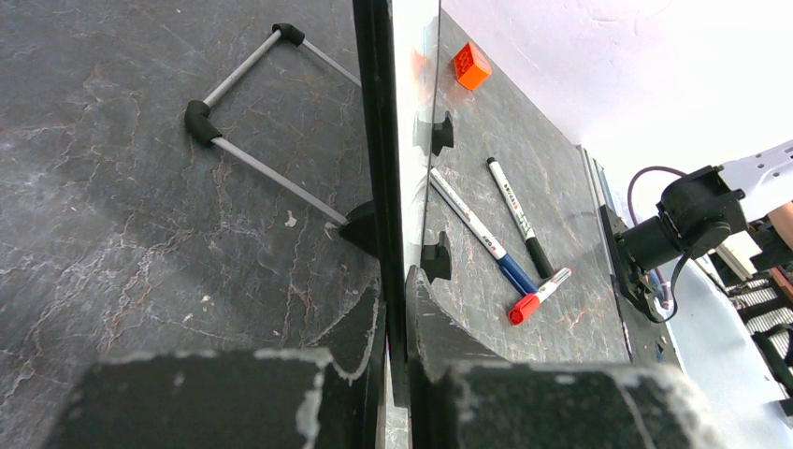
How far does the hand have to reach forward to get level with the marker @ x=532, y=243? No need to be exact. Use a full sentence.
The forward offset of the marker @ x=532, y=243 from the gripper's fingertips along the tool axis is 15 cm.
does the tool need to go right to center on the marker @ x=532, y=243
yes
